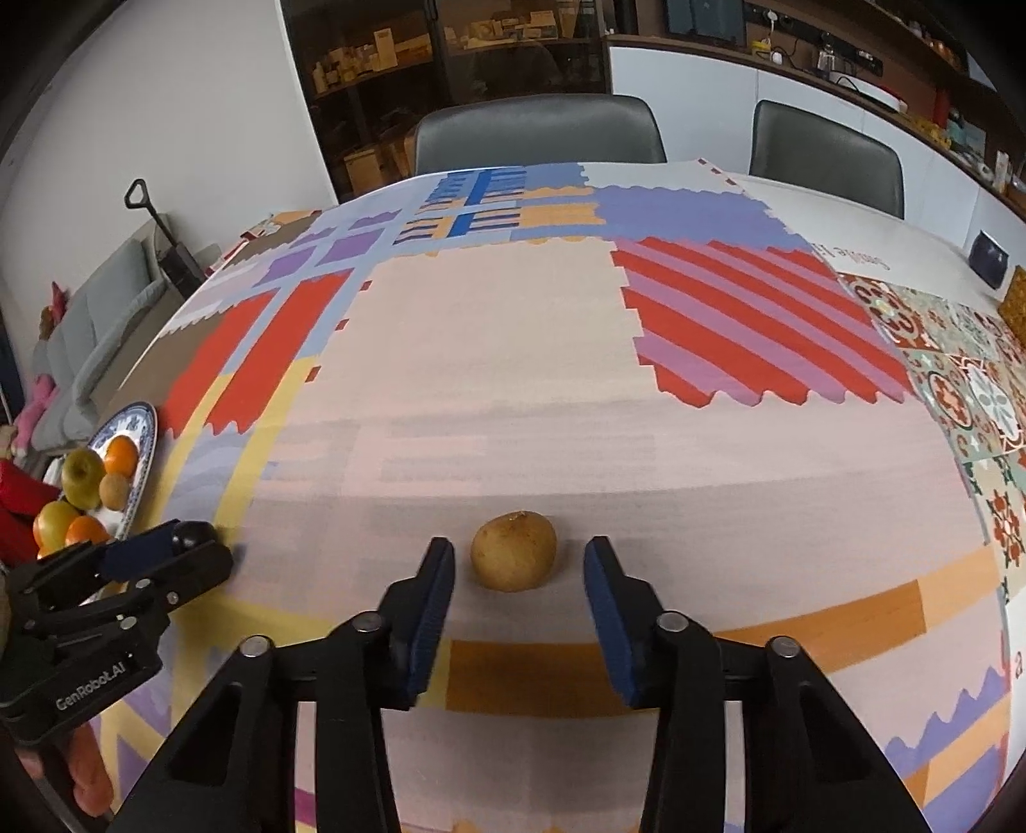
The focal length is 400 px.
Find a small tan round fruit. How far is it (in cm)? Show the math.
Pixel: (514, 548)
Edges: (472, 563), (557, 541)
Apparent size = √((557 - 472)² + (563 - 541)²) = 88 px
Physical size ≈ 2.7 cm
Distance from the camera = focal length × physical size / apparent size = 400 × 2.7 / 88 = 12.3 cm
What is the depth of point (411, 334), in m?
0.222
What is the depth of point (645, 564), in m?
0.126
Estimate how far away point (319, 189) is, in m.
1.189
